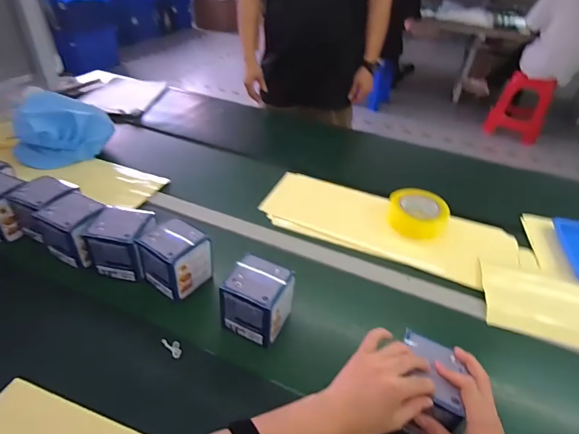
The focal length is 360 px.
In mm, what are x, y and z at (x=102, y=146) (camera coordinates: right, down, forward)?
(-495, -185, 961)

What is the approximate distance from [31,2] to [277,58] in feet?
2.59

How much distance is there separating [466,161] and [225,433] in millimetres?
896

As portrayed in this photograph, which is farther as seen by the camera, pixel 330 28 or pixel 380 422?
pixel 330 28

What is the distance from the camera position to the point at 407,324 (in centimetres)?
69.2

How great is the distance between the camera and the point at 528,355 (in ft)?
1.94

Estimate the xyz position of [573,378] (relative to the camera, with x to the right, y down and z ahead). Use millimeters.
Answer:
(438, 248, 559)

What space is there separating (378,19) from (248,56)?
0.47 m

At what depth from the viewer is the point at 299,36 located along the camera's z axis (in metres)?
1.34

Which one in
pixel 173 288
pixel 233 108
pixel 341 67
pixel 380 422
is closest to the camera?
pixel 380 422

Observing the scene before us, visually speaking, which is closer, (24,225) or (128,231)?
(128,231)

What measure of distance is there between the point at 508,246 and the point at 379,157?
0.45 metres

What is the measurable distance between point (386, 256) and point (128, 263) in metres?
0.47

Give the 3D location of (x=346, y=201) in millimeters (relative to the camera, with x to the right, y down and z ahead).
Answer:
(136, -38, 867)

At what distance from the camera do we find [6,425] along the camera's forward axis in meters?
0.43

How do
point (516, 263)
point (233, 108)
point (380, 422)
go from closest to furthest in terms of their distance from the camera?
1. point (380, 422)
2. point (516, 263)
3. point (233, 108)

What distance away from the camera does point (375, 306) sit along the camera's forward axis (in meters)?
0.71

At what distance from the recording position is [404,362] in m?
0.39

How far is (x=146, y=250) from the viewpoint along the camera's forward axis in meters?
0.56

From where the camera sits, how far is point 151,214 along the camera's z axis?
615mm

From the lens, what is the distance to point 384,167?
1.06 meters

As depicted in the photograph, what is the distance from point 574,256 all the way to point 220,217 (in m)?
0.71
